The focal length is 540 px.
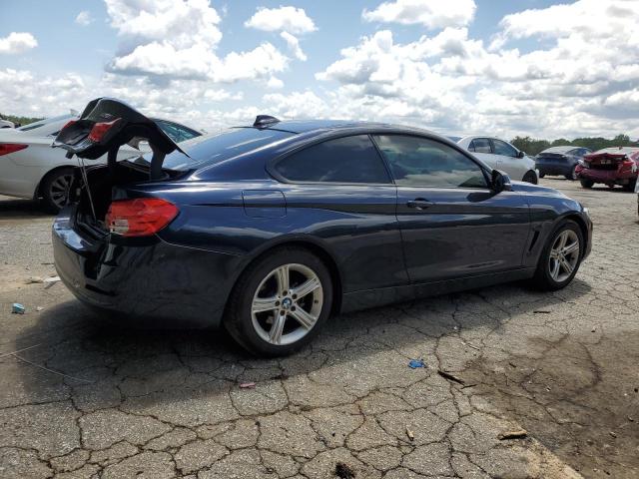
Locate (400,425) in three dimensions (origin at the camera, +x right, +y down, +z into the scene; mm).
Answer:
(404, 924, 2691)

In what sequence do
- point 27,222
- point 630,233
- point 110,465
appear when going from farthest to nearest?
1. point 630,233
2. point 27,222
3. point 110,465

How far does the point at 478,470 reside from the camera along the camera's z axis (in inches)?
93.8

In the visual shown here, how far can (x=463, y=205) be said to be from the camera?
13.6 ft

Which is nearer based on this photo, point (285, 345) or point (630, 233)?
point (285, 345)

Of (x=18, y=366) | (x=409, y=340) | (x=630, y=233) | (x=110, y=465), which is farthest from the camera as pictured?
(x=630, y=233)

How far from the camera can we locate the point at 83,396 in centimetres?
276

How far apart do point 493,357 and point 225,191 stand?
6.70ft

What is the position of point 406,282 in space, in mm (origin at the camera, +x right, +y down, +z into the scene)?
(623, 310, 3867)

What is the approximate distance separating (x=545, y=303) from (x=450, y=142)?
66.6 inches

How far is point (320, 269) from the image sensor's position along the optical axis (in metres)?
3.40

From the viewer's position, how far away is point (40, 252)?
566 cm

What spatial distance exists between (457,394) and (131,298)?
6.12ft

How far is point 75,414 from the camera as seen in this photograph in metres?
2.60

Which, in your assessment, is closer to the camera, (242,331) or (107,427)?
(107,427)

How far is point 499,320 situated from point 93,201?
308 centimetres

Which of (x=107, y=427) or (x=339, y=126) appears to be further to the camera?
(x=339, y=126)

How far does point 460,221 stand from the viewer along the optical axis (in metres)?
4.12

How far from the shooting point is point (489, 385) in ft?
10.4

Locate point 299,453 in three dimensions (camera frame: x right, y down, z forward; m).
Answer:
(-0.09, 0.95, 2.42)

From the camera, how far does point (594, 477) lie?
2.41 meters

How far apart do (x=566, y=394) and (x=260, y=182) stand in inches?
85.3

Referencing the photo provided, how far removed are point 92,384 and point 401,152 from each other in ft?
8.38
